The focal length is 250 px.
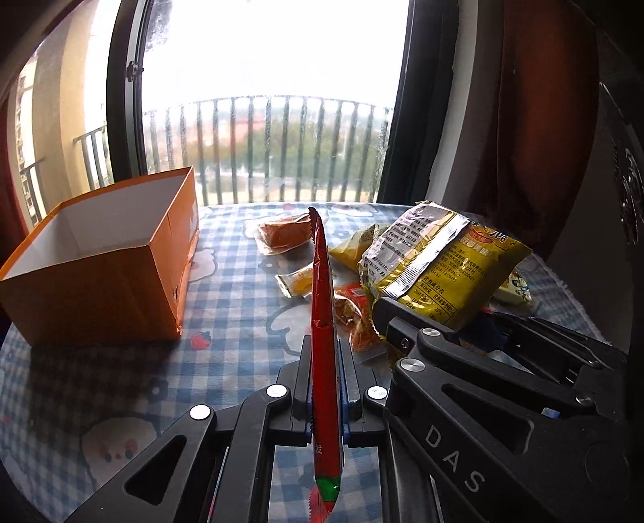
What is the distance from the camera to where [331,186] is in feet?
2.34

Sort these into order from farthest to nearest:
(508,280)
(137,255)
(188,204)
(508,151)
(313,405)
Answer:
(508,151)
(508,280)
(188,204)
(137,255)
(313,405)

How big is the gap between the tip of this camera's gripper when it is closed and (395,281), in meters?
0.05

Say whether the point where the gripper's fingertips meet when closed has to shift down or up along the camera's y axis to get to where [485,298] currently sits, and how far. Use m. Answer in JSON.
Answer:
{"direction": "up", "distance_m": 0.026}

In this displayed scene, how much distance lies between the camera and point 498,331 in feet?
0.34

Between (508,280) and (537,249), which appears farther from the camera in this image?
(537,249)

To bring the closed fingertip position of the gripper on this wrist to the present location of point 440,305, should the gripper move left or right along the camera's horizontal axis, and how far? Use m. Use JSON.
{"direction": "right", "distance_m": 0.055}

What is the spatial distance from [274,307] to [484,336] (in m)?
0.22

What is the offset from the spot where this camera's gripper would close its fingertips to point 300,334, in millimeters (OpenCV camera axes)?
(-26, 21, 123)

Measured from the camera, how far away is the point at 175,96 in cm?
42.6

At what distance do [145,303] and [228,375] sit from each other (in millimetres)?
102

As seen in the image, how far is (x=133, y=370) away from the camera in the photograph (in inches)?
7.22

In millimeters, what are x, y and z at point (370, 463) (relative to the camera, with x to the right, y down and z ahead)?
(37, 147, 157)

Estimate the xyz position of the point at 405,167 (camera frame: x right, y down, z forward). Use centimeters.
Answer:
(23.5, -33.0, 64.7)

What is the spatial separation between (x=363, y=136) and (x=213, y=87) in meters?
0.44

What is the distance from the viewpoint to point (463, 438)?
0.04 metres

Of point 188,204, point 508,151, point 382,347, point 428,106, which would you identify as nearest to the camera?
point 382,347

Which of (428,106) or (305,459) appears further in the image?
(428,106)

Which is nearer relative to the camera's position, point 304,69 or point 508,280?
point 508,280

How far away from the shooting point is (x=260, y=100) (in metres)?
0.50

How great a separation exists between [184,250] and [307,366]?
0.24 m

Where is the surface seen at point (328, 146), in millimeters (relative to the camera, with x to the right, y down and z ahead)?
(8, -378, 628)

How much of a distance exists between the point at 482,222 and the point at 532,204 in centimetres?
15.9

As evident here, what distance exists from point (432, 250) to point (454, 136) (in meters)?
0.60

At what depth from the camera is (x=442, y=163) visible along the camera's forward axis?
0.58 meters

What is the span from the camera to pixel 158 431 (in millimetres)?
147

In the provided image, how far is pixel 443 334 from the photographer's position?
0.288ft
